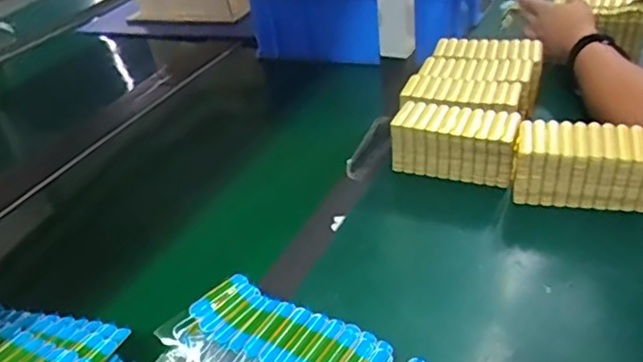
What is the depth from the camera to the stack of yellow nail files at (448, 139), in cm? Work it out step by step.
Edges: (390, 132), (514, 151)
Physical span parallel to the image plane ≈ 16.5 cm
Span in the image = sqrt((514 - 390)^2 + (151 - 132)^2) = 125 px
Focal length ≈ 580 px
Depth = focal length * physical span / span in the image = 580 * 16.5 / 125 = 76.6 cm
